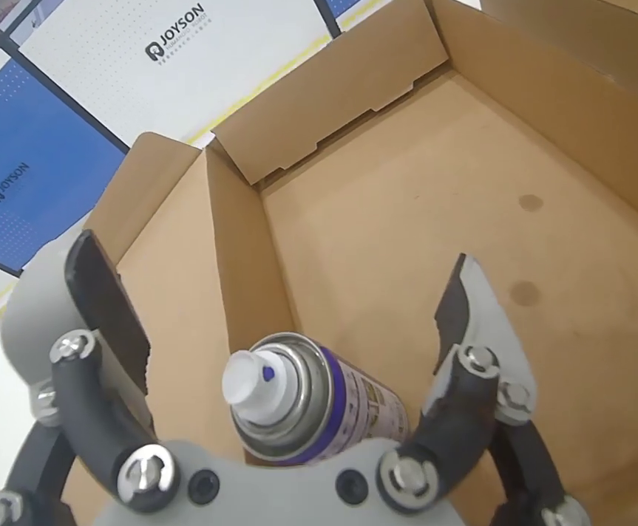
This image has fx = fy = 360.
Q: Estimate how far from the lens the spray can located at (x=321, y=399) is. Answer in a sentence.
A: I'd say 0.118 metres.
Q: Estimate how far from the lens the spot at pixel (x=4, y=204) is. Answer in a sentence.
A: I'd say 2.125 metres.
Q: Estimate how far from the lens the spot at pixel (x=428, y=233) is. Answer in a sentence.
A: I'd say 0.237 metres.
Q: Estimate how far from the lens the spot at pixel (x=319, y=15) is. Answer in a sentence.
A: I'd say 1.966 metres.
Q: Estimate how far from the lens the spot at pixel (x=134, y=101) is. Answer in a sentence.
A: I'd say 1.953 metres.
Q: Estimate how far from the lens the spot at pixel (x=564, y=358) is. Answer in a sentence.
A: I'd say 0.176 metres.
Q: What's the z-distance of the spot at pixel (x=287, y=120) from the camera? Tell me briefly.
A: Close to 0.300 metres.
